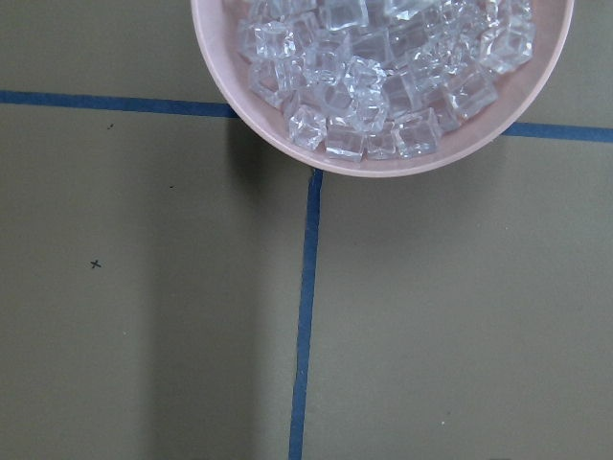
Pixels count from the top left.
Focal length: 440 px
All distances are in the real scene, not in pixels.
The point at 261,170 and the point at 27,178 are 18 cm apart.
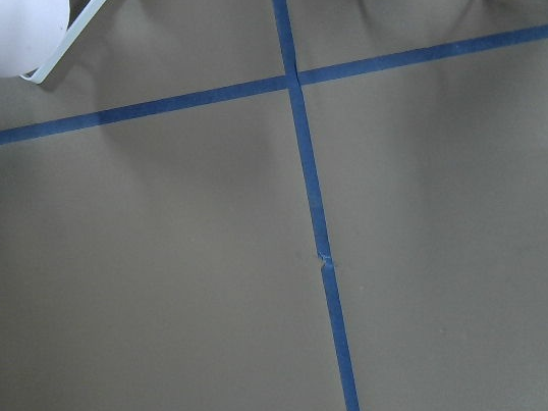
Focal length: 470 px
The point at 376,148 and the point at 320,381 are 18 cm apart.
